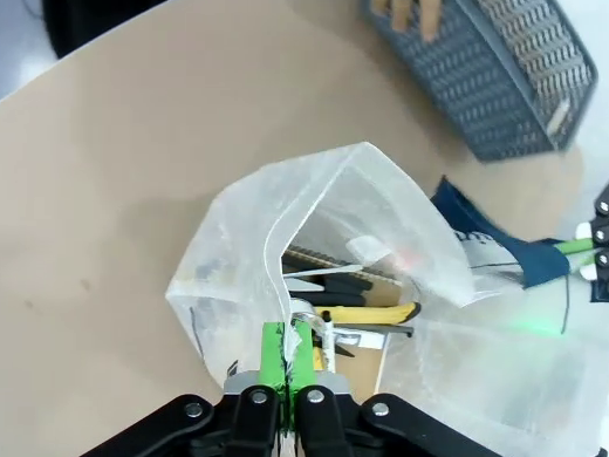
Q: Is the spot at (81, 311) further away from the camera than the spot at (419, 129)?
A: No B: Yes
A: A: No
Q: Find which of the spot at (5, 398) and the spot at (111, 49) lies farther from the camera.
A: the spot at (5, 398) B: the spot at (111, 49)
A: B: the spot at (111, 49)
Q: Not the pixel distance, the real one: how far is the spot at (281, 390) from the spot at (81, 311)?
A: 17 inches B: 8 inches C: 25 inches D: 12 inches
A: D: 12 inches
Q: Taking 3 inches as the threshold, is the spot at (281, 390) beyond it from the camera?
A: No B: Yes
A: B: Yes
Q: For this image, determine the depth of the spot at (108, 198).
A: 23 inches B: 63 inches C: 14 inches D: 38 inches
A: C: 14 inches
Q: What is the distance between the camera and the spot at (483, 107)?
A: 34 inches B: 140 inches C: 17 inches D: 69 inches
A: C: 17 inches
